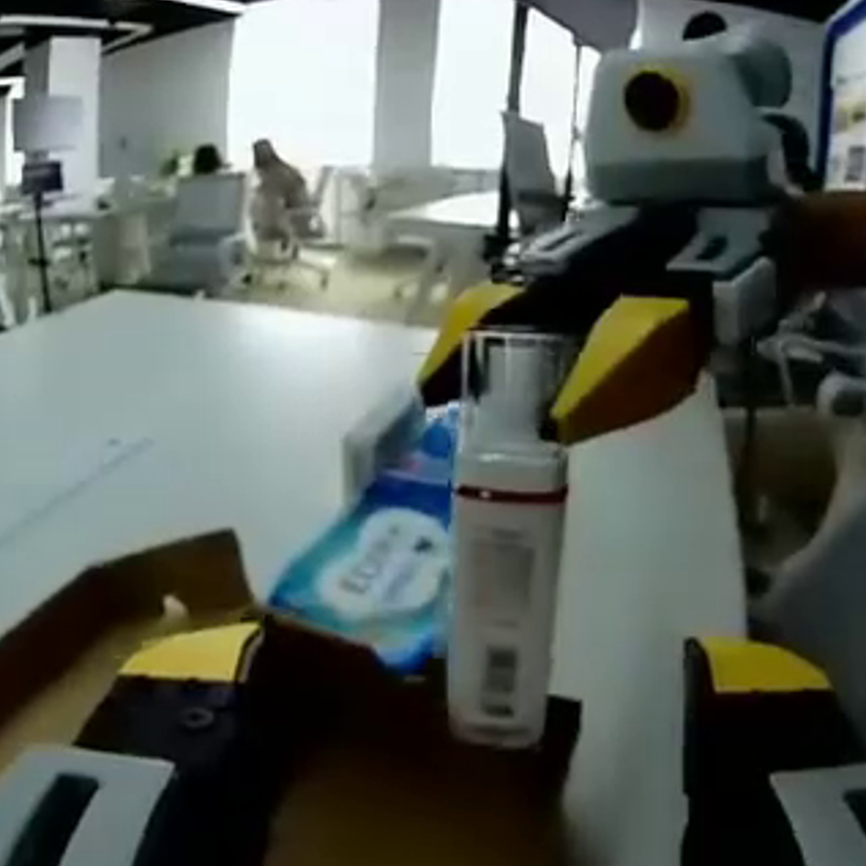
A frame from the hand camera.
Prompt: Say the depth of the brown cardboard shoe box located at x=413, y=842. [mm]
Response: 204 mm

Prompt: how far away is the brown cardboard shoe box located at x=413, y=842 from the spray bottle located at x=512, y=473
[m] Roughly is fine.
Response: 0.21 m

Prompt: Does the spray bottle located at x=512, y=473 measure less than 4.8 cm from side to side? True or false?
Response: True

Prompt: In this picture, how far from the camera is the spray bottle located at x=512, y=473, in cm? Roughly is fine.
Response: 13 cm

